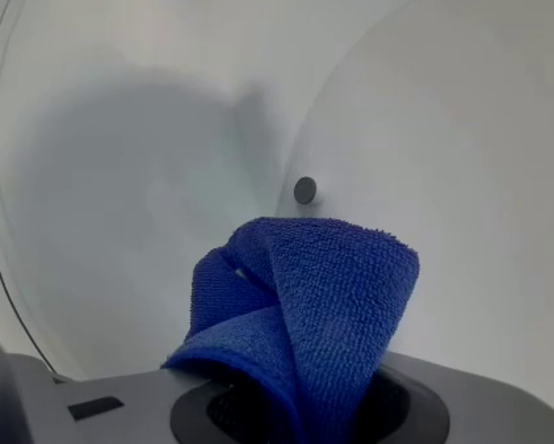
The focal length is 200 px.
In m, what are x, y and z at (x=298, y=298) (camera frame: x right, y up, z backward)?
(0.008, -0.031, -0.076)

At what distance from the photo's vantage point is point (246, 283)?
0.108 meters

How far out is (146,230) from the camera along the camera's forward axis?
1.568ft

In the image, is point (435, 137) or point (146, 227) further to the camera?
point (146, 227)

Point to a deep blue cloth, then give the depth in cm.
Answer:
(301, 311), 7.2 cm

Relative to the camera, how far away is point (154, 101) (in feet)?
1.767

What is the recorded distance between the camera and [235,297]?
0.351 ft

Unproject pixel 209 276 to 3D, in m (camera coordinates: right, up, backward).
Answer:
(-0.042, -0.032, -0.117)

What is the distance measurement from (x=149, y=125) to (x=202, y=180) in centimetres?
22.8

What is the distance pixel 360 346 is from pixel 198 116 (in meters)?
0.727

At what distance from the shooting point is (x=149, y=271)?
0.456m

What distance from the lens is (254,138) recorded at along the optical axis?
2.038 feet

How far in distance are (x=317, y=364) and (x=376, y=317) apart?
0.091 ft

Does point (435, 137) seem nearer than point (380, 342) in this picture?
No

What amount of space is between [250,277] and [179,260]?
0.476 meters

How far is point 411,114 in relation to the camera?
11.68 inches

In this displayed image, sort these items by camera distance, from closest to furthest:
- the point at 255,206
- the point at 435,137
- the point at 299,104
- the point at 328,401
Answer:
the point at 328,401 → the point at 435,137 → the point at 299,104 → the point at 255,206

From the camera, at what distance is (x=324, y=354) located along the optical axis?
58 mm
